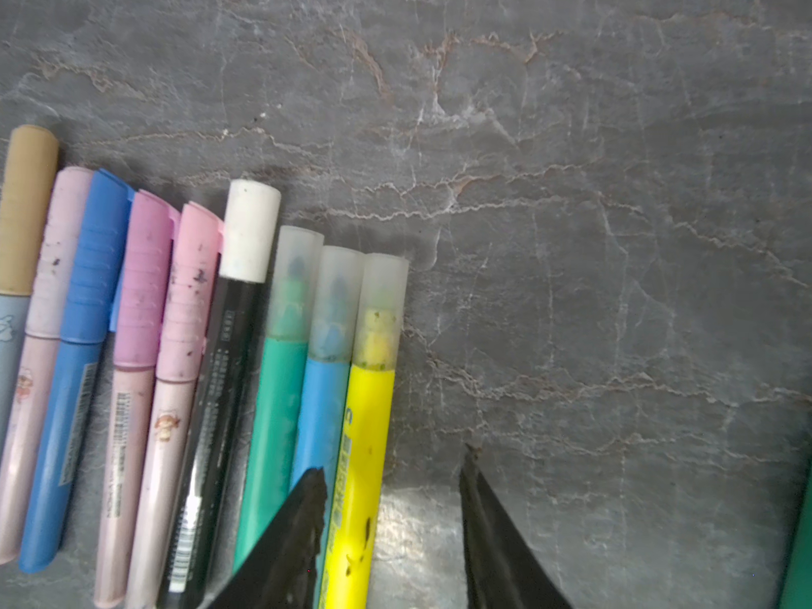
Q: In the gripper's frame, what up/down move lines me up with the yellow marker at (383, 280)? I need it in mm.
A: Move the gripper 39 mm up.
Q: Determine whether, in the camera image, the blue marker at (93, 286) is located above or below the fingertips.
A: In the camera image, the blue marker at (93, 286) is above the fingertips.
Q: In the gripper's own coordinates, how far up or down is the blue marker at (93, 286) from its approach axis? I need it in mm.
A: Shift 34 mm up.
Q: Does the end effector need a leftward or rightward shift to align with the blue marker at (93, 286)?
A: Going by the photo, left.
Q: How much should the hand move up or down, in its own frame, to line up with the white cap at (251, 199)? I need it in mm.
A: You'd move 62 mm up.
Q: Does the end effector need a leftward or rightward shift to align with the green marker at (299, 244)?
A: Going by the photo, left.
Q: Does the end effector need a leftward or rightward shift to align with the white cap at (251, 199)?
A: Going by the photo, left.
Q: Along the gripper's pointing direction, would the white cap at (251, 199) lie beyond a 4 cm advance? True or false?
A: true
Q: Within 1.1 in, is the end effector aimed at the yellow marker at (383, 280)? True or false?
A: false
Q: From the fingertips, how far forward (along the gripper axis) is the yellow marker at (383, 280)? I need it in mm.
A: Roughly 43 mm ahead of the tips.
